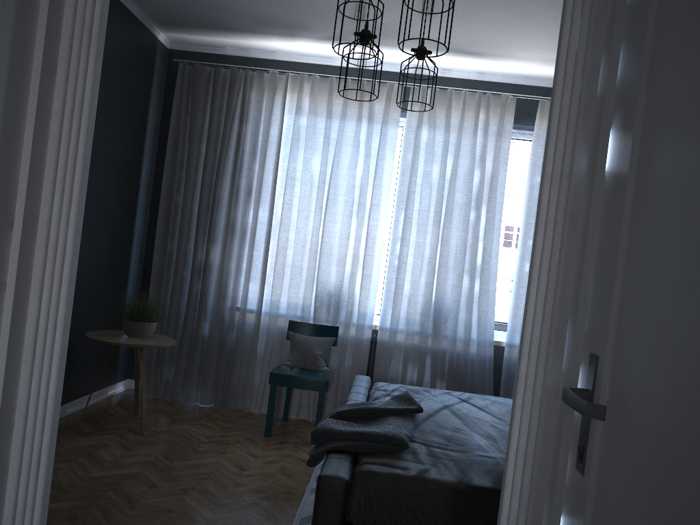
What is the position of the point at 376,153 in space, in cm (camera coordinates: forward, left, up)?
(489, -21, 96)

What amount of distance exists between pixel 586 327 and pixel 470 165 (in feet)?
12.5

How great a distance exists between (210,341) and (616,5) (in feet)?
14.1

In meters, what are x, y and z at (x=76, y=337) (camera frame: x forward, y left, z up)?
(4.28, 1.93, -0.46)

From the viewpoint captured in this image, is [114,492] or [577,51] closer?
[577,51]

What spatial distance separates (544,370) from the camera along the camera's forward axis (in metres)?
1.20

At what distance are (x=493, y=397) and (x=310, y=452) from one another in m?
1.64

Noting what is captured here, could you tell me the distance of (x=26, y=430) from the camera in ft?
4.20

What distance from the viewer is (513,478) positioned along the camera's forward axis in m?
1.23

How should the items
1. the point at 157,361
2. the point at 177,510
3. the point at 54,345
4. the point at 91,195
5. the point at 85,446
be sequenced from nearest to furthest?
the point at 54,345, the point at 177,510, the point at 85,446, the point at 91,195, the point at 157,361

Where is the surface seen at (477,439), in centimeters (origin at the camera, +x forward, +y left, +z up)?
(257, -54, -71)

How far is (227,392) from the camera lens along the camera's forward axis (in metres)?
4.94

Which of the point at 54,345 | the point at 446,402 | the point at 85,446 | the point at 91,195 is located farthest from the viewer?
the point at 91,195

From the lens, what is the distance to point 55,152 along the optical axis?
1.27m

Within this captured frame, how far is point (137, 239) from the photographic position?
5.06 meters

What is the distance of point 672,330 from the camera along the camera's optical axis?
81cm

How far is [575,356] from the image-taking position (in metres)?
1.13

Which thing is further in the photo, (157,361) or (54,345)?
(157,361)

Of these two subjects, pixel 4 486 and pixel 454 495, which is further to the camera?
pixel 454 495

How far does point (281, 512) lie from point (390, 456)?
1031 millimetres

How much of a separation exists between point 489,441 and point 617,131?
5.79 feet

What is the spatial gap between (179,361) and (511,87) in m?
3.55

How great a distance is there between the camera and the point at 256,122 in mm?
4943
